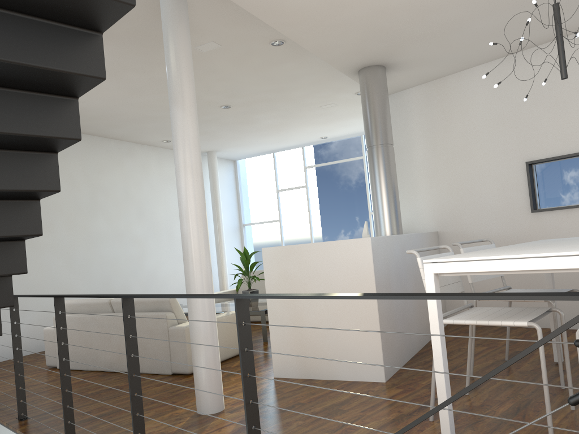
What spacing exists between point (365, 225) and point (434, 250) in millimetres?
633

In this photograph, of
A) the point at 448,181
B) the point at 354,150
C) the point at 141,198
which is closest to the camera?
the point at 448,181

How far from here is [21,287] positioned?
509cm

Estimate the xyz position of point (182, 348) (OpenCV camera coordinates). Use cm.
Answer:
(-75, 83, 353)

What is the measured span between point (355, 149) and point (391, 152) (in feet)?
12.3

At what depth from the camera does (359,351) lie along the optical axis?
2964 mm

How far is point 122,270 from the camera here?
6.26 m

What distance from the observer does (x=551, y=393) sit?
2443 millimetres

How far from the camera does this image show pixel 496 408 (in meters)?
2.31

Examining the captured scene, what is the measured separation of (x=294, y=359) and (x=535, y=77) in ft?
9.37

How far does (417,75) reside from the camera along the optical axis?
4327 millimetres

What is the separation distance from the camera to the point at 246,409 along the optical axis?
143 centimetres

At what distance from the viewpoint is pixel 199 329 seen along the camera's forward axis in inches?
104

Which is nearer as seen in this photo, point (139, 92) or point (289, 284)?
point (289, 284)

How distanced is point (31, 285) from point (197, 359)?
3346mm

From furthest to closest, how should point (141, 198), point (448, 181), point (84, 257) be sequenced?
point (141, 198)
point (84, 257)
point (448, 181)

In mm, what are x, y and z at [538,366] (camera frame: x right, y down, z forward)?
(1446, 794, 2918)

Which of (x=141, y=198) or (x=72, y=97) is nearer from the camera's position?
(x=72, y=97)

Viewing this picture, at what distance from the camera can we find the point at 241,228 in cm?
862

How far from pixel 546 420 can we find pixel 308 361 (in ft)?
4.59

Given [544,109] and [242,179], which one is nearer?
[544,109]

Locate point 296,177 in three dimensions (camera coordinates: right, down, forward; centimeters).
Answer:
(11, -86, 816)

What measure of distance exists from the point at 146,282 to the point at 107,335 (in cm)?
275
